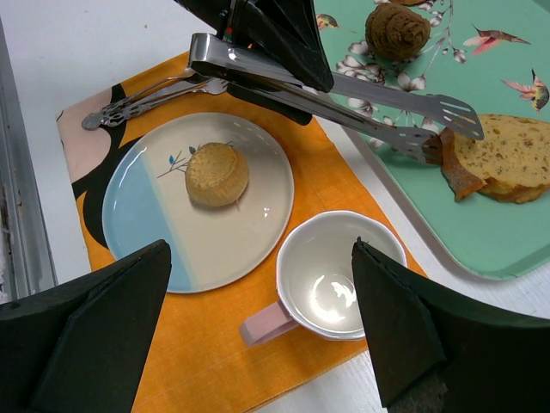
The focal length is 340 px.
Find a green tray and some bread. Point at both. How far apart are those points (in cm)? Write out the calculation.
Green tray: pixel (497, 240), depth ~ 31.4 cm
Bread: pixel (216, 172), depth ~ 32.8 cm
Offset across the image ~ 27.4 cm
Depth offset = 32.8 - 31.4 = 1.4 cm
Straight-line distance = sqrt(offset across the image**2 + depth offset**2) = sqrt(27.4**2 + 1.4**2) = 27.4 cm
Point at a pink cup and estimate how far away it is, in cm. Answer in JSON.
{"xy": [318, 298], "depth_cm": 30.6}
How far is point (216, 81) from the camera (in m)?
0.432
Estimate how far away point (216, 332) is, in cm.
30.9
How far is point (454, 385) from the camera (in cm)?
6.8
